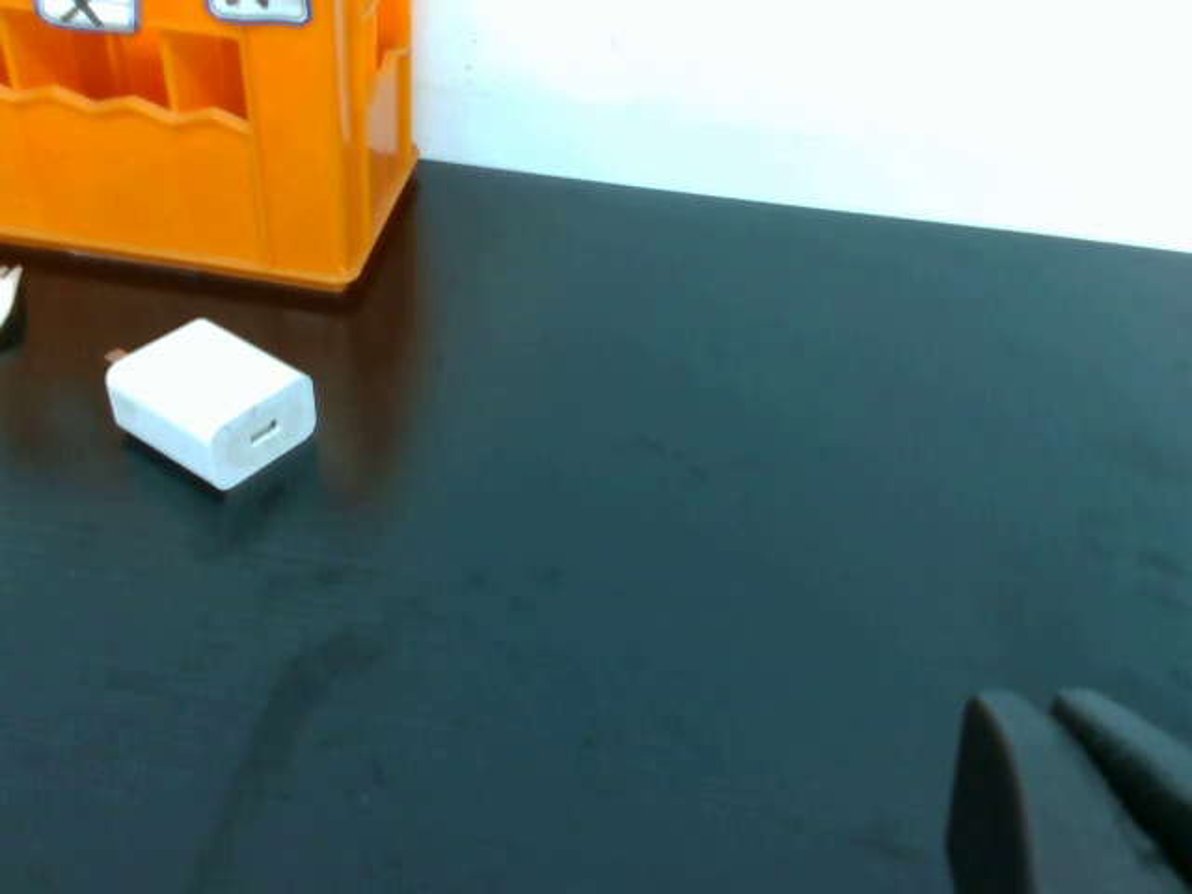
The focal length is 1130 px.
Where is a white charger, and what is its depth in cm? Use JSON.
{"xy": [216, 405], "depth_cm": 39.0}
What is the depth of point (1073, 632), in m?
0.391
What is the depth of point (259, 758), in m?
0.321
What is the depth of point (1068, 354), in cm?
52.1
